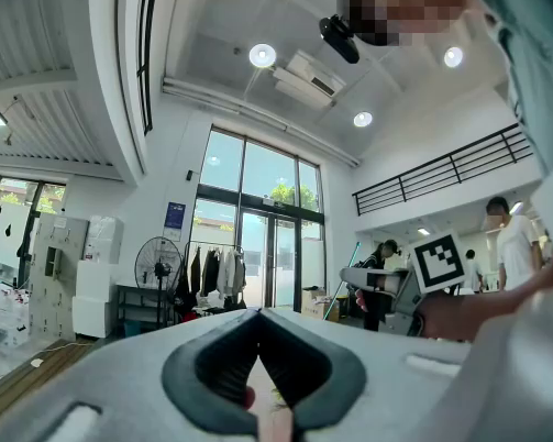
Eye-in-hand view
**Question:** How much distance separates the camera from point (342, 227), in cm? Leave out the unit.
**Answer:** 469.2

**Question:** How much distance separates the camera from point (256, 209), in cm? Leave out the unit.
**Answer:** 363.1

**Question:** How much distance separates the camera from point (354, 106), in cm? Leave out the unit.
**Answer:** 427.5

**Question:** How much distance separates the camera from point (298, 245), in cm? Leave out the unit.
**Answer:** 407.1

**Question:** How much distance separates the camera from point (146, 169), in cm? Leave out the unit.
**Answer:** 220.4

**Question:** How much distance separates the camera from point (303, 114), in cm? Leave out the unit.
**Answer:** 461.9

